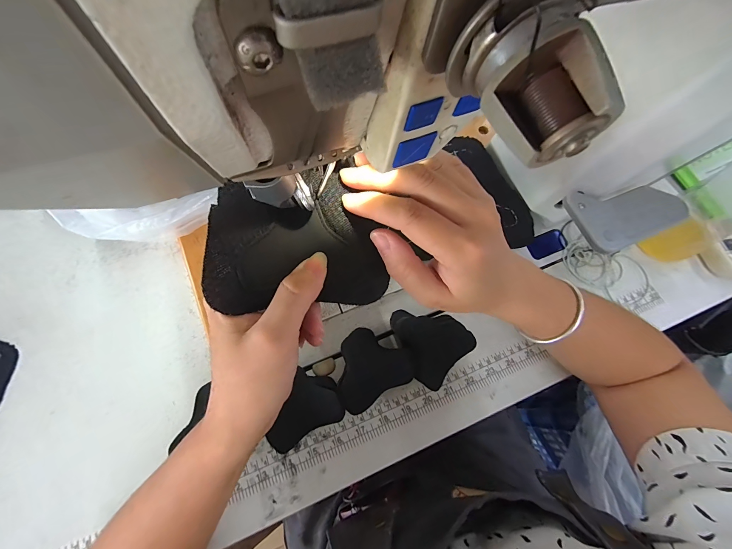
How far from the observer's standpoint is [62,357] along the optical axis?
0.339 meters

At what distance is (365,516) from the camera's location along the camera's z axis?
1.041 feet

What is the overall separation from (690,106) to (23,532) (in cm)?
64.5

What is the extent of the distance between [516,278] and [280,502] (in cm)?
29.3

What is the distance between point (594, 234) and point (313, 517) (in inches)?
19.10

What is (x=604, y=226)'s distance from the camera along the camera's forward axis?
0.307 m

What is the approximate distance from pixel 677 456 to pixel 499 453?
0.884ft

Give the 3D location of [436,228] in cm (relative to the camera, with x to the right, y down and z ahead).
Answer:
(3.7, -2.4, 16.2)

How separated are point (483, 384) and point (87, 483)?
1.327 feet

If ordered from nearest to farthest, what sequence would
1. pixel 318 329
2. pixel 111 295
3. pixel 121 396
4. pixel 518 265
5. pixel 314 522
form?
pixel 318 329 < pixel 518 265 < pixel 121 396 < pixel 111 295 < pixel 314 522

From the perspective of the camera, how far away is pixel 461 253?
164mm

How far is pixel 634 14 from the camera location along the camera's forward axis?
0.687ft

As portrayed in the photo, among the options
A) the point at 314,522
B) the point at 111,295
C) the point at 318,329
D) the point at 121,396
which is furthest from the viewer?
the point at 314,522

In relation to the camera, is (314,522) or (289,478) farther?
(314,522)

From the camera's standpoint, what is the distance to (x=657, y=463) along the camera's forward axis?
0.234m

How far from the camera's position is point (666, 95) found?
8.84 inches

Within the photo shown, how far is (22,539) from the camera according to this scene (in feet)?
0.925

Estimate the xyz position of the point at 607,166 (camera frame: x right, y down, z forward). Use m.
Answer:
(0.220, -0.099, 0.286)

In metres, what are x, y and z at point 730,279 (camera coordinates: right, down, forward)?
(0.458, 0.007, 0.393)

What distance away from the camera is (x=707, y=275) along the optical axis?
1.309 ft

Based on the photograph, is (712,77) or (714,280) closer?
(712,77)

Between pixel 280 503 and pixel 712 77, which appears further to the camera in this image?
pixel 280 503
